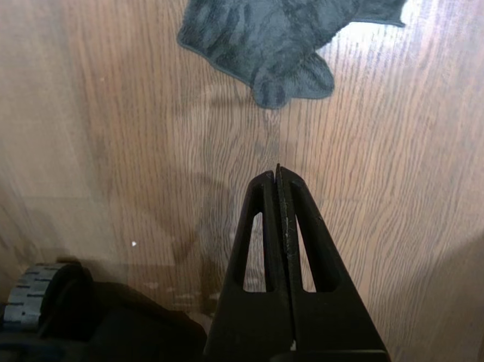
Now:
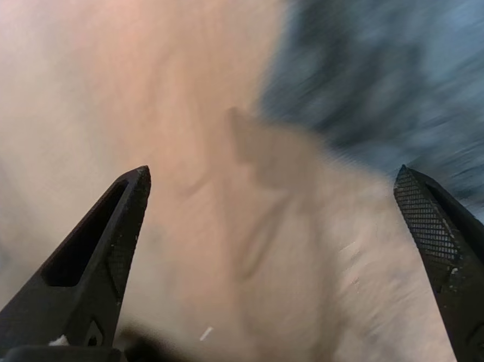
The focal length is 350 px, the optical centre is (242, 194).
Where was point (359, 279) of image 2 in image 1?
[236, 159]
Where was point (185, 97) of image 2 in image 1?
[129, 37]
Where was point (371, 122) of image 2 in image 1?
[230, 47]
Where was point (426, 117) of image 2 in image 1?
[254, 41]
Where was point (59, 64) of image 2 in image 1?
[43, 16]
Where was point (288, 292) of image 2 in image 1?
[194, 182]
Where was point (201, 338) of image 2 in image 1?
[128, 255]
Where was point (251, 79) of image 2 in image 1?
[168, 26]
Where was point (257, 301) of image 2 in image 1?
[173, 198]
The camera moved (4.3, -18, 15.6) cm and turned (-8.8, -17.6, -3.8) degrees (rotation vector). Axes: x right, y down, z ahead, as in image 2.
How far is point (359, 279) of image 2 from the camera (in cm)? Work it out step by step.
Same point in image 1: (236, 159)
Lens distortion: small
Corrected for the turn = (236, 159) rotated by (8.8, 17.6, 3.8) degrees = (353, 104)
Disparity in y = 104 − 279 = -175 px
Pixels from centre = 104 − 194 = -90 px
Depth = (focal length × move down − pixels from centre × move ahead) ÷ disparity = (350 × (-18) − (-90) × 15.6) ÷ (-175) = (-6300 − (-1404)) ÷ (-175) = -4896 ÷ (-175) = 28.0 cm
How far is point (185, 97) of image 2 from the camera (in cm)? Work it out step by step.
Same point in image 1: (129, 37)
Lens distortion: small
Corrected for the turn = (129, 37) rotated by (8.8, 17.6, 3.8) degrees = (248, -28)
Disparity in y = -28 − 97 = -125 px
Pixels from centre = -28 − 194 = -222 px
Depth = (focal length × move down − pixels from centre × move ahead) ÷ disparity = (350 × (-18) − (-222) × 15.6) ÷ (-125) = (-6300 − (-3463.2)) ÷ (-125) = -2836.8 ÷ (-125) = 22.7 cm
